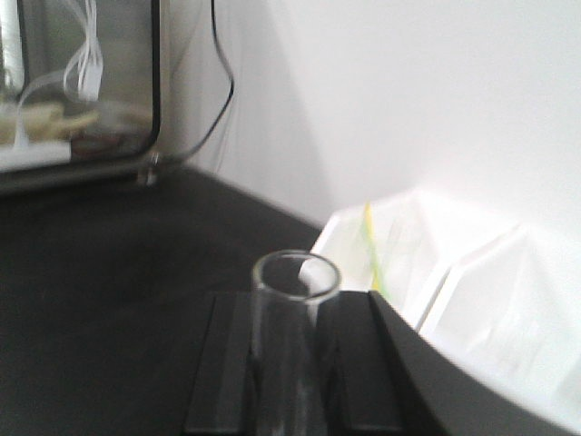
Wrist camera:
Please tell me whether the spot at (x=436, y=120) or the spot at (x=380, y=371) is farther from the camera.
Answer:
The spot at (x=436, y=120)
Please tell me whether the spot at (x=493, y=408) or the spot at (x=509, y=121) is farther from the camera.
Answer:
The spot at (x=509, y=121)
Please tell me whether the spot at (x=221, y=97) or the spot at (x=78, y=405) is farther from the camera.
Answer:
The spot at (x=221, y=97)
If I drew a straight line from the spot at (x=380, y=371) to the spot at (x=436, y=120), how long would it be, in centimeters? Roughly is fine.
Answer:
61 cm
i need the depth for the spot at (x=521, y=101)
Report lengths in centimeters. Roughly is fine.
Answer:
56 cm
